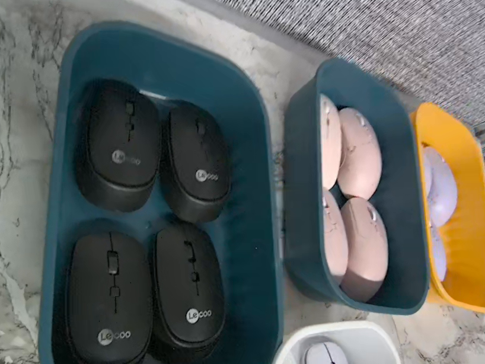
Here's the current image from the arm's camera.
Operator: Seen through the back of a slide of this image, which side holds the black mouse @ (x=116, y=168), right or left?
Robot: right
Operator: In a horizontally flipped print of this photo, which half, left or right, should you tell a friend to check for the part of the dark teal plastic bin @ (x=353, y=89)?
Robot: left
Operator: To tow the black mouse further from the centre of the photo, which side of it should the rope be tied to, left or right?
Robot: left
